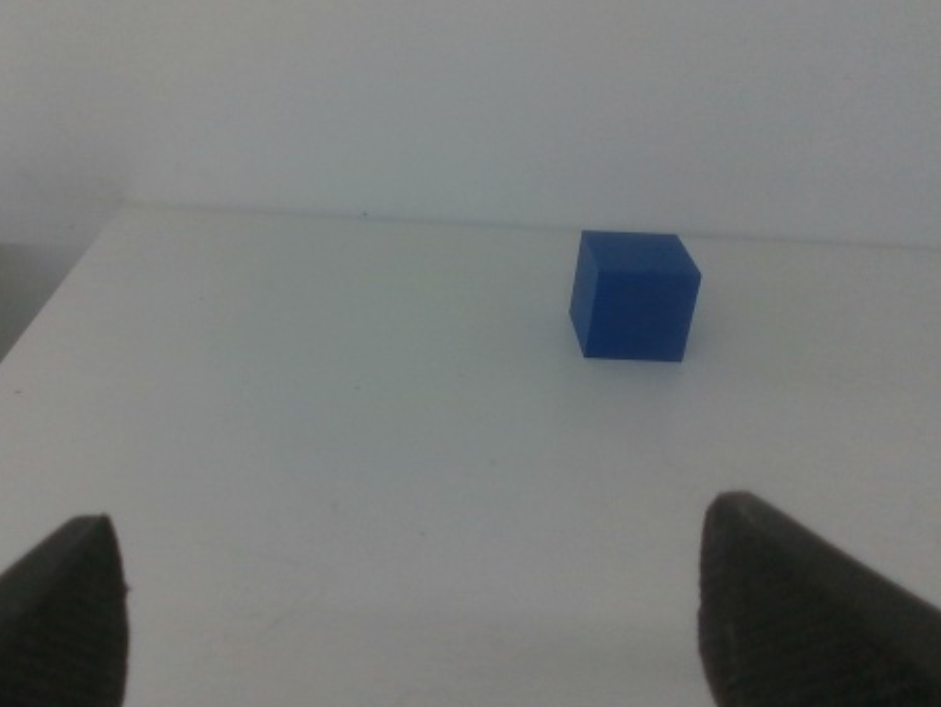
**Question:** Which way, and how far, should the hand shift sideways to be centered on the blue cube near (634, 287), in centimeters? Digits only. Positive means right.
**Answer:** +11.6

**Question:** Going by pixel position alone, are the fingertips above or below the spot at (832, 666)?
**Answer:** above

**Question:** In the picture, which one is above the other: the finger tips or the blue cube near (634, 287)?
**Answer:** the blue cube near (634, 287)

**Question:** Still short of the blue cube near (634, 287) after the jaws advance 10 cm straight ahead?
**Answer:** yep

